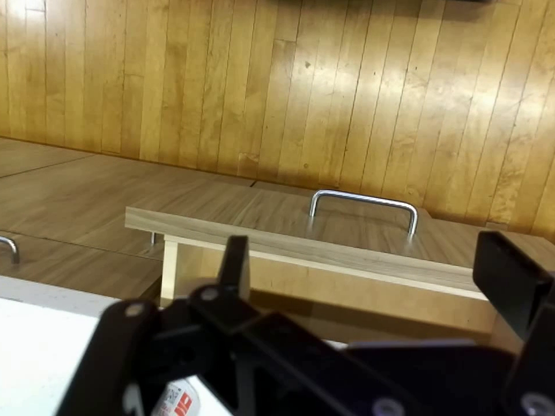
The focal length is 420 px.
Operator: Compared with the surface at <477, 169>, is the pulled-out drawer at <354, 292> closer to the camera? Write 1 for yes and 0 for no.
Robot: 1
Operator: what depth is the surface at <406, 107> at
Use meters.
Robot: 1.108
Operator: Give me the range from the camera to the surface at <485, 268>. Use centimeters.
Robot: 15.3
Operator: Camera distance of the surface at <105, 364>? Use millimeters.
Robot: 90
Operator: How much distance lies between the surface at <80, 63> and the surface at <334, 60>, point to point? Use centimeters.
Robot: 70.7
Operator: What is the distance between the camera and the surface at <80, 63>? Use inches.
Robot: 47.0
